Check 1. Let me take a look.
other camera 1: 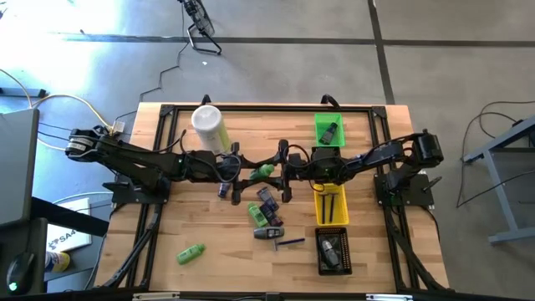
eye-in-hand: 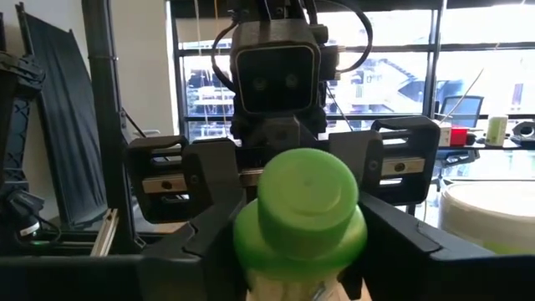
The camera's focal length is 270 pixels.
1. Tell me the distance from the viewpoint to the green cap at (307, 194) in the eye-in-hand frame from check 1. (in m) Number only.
0.06
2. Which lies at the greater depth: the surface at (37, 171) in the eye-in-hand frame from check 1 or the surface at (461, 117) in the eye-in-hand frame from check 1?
surface at (461, 117) in the eye-in-hand frame from check 1
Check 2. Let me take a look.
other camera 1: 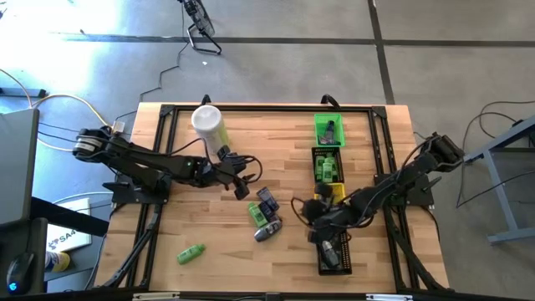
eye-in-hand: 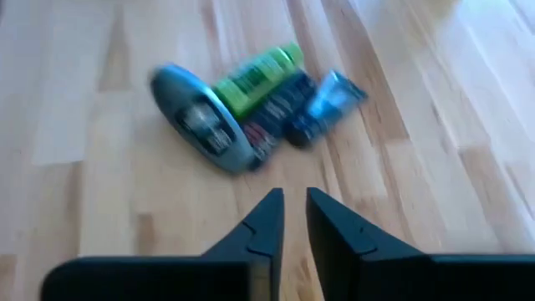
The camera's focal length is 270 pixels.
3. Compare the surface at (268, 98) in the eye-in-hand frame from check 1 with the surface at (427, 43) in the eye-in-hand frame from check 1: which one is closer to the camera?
surface at (268, 98) in the eye-in-hand frame from check 1
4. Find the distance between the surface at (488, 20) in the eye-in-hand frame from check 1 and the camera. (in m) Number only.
3.08
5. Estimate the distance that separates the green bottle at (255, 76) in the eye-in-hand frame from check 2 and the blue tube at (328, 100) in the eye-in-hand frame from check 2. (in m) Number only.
0.07
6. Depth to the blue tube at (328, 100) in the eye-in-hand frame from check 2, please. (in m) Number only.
0.26
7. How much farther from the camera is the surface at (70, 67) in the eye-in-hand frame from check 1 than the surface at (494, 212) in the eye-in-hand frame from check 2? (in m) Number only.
2.11
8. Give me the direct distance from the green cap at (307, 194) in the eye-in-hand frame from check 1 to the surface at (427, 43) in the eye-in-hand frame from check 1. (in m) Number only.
3.88
